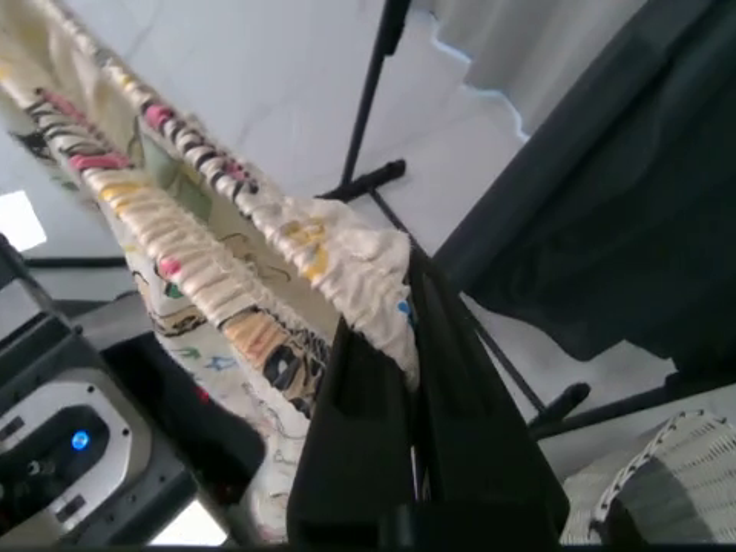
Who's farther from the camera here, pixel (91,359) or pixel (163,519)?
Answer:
pixel (91,359)
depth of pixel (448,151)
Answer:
approx. 1427 mm
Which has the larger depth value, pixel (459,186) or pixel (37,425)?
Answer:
pixel (459,186)
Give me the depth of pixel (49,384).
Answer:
approx. 509 mm
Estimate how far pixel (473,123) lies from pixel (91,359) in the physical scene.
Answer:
approx. 1255 mm
